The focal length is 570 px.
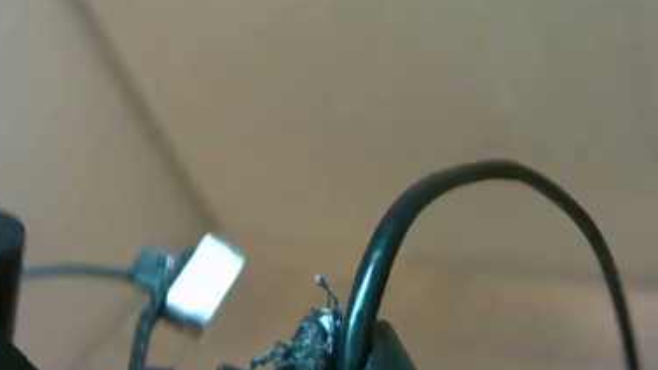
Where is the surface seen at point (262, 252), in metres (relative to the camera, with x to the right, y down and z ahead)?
(-0.123, 0.125, 1.096)

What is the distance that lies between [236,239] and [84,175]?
305 millimetres

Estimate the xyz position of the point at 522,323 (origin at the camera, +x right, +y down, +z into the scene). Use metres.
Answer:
(0.241, 0.171, 0.704)

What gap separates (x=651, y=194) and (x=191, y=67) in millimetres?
660

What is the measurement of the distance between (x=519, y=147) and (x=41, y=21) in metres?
0.815

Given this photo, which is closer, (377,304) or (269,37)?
(377,304)

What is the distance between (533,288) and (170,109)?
0.654m

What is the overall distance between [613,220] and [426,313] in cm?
28.0

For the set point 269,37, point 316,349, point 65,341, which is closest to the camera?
point 316,349

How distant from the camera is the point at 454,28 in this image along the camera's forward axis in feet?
1.915

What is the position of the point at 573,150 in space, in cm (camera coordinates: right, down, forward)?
(26.7, -3.7, 60.1)

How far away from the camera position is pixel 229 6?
75.0 cm

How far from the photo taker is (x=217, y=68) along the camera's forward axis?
0.848 meters

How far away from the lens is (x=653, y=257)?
634mm

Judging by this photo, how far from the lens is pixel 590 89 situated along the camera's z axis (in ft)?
1.783

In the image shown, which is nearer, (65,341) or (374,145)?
(374,145)

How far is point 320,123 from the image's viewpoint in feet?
2.613

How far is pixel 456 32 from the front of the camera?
1.921 feet

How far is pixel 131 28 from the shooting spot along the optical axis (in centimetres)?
90.4

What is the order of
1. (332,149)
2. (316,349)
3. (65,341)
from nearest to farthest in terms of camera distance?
(316,349), (332,149), (65,341)

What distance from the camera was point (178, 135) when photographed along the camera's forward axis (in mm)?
1027

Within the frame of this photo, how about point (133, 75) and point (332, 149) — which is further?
point (133, 75)

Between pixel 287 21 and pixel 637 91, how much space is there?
414 millimetres
